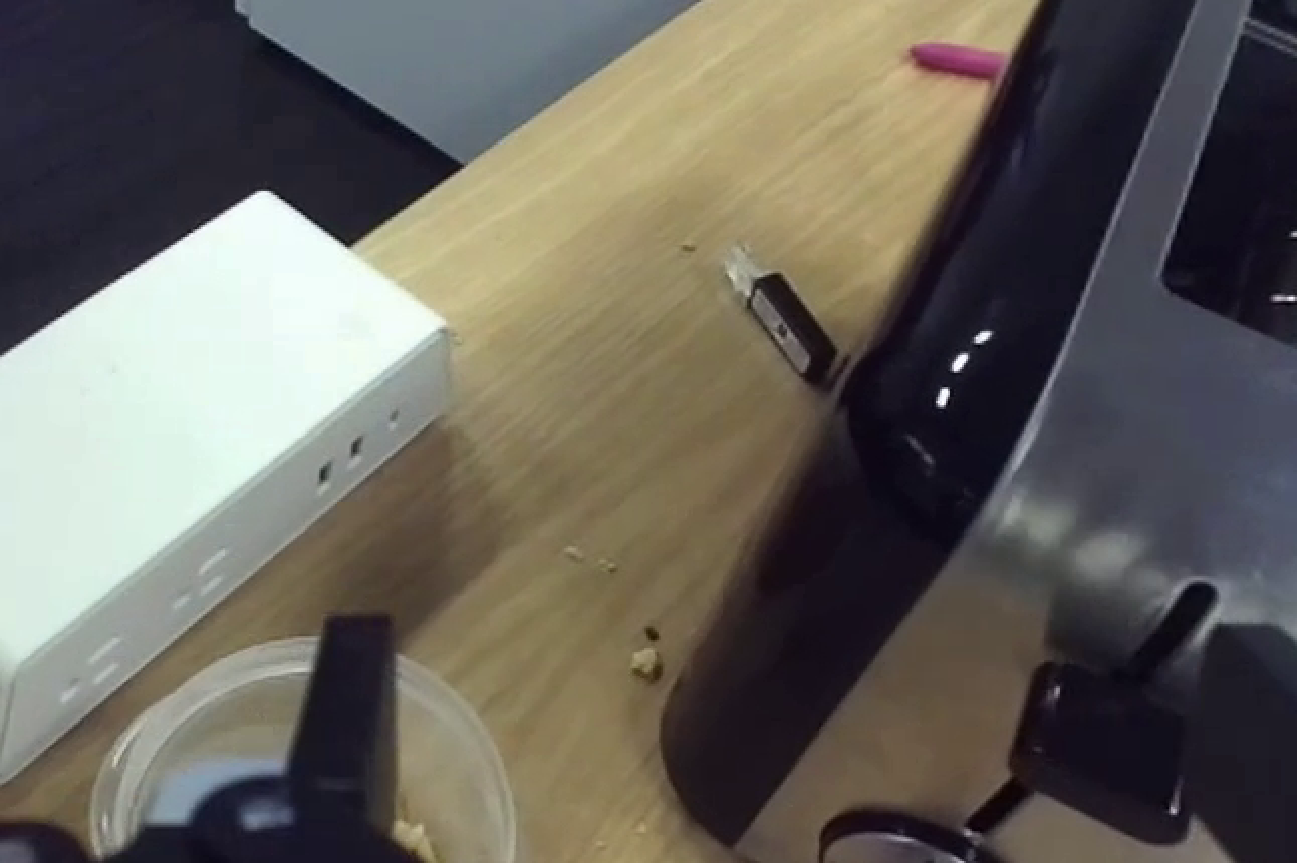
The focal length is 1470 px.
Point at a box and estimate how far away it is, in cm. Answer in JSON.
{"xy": [151, 448], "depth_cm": 38.5}
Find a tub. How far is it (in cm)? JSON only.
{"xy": [456, 765], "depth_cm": 35.4}
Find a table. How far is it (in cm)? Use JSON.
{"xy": [619, 424], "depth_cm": 49.3}
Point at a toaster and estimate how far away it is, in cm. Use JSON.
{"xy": [1255, 454], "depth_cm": 28.3}
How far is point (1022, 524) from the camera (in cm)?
27.8
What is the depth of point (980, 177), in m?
0.338
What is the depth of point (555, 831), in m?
0.402
